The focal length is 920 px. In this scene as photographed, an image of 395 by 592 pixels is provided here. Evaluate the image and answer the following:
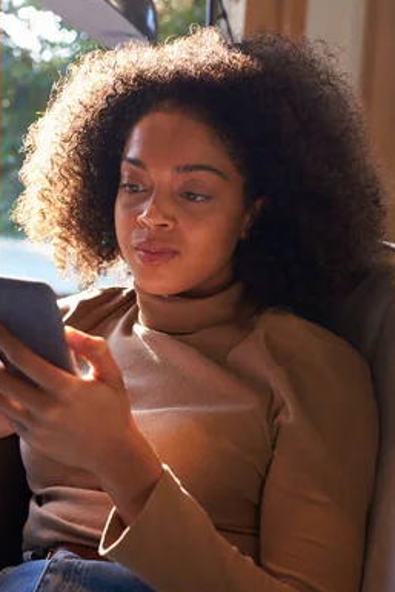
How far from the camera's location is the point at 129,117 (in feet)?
4.11

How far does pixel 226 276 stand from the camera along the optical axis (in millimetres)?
1186

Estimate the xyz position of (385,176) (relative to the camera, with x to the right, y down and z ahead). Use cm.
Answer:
(26, -17, 127)

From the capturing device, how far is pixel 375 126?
2432 mm

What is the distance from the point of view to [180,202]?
111cm

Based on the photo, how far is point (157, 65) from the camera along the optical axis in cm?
122

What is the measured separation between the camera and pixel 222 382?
41.4 inches

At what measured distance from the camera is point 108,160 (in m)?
1.32

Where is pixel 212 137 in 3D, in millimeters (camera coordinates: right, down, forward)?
(19, -193, 1131)

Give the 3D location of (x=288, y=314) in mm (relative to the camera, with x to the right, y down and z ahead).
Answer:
(110, 23, 1113)

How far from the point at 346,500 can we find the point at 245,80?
55cm

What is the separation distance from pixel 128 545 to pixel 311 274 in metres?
0.50

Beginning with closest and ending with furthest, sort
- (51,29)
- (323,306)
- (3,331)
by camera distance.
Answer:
(3,331), (323,306), (51,29)

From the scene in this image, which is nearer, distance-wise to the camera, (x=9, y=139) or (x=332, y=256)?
(x=332, y=256)

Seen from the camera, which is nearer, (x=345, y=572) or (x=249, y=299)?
(x=345, y=572)

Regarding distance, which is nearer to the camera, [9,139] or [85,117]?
[85,117]

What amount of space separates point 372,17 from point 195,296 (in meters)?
1.49

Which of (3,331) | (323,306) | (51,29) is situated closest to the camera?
(3,331)

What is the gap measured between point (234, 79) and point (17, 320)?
526mm

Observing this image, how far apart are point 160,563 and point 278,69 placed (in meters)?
0.67

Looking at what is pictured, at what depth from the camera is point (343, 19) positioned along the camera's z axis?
2.42m

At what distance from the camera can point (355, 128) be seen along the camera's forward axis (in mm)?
1231

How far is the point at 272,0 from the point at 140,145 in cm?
137
